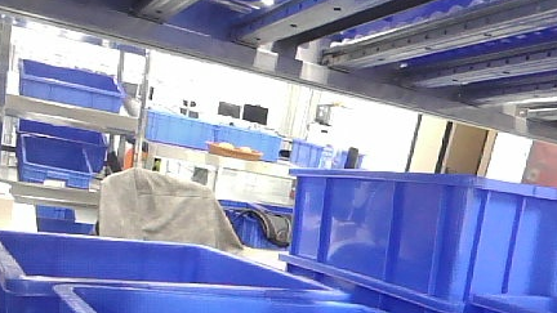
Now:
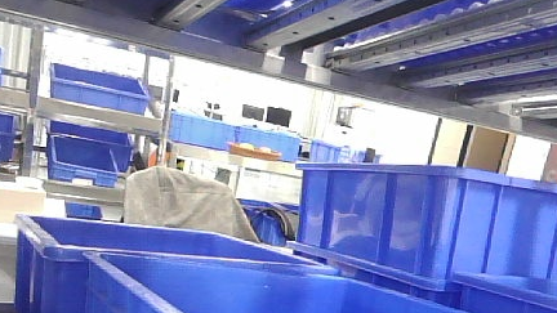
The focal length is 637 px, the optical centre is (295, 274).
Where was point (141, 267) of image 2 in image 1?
[121, 303]
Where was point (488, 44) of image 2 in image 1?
[503, 40]
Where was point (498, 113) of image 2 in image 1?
[502, 115]
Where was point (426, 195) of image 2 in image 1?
[441, 206]
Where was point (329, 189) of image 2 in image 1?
[327, 198]
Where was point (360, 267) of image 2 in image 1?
[365, 285]
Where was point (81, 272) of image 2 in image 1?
[51, 310]
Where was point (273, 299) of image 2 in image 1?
out of view
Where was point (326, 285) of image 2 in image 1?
out of view
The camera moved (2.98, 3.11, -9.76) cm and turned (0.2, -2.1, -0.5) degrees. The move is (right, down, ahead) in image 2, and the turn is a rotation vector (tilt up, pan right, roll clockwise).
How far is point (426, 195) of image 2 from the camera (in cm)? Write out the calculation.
Match in image 1: (441, 206)
Lens distortion: small
Without the rotation = (441, 206) rotated by (-0.2, 2.1, 0.5) degrees = (466, 209)
Shift in x = 466 - 426 = 40 px
Pixels from centre = 466 - 295 = 171 px
Depth = (focal length * move right - pixels from centre * move ahead) / shift = (637 * 2.98 - 171 * (-9.76)) / 40 = (1898.26 - (-1668.96)) / 40 = 3567.22 / 40 = 89.2 cm
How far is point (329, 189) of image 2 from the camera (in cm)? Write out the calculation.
Match in image 1: (327, 198)
Lens distortion: small
Without the rotation = (327, 198) rotated by (-0.2, 2.1, 0.5) degrees = (351, 200)
Shift in x = 351 - 329 = 22 px
Pixels from centre = 351 - 295 = 56 px
Depth = (focal length * move right - pixels from centre * move ahead) / shift = (637 * 2.98 - 56 * (-9.76)) / 22 = (1898.26 - (-546.56)) / 22 = 2444.82 / 22 = 111.1 cm
